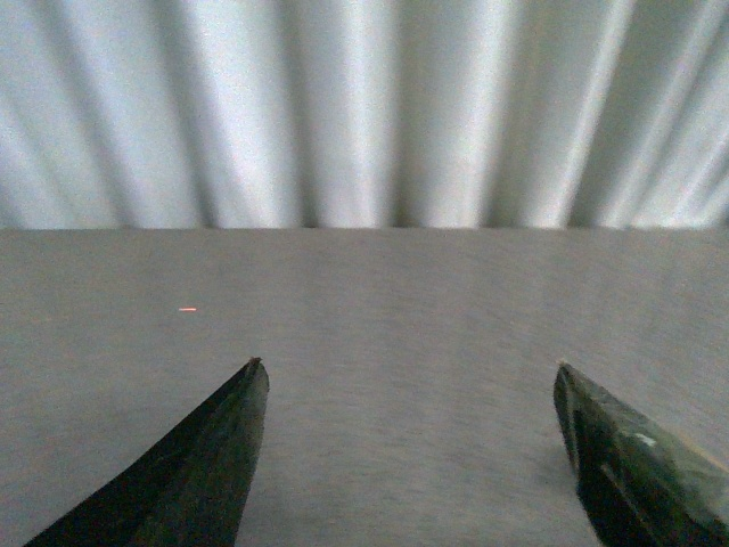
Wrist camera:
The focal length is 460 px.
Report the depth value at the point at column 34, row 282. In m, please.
The camera is 0.529 m from the point at column 34, row 282.
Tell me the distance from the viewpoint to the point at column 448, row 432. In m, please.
Close to 0.362 m.
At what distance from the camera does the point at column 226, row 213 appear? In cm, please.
About 61.2 cm.
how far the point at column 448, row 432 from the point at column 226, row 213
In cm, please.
About 41.4 cm.
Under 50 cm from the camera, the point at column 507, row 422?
yes
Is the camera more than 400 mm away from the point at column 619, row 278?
yes
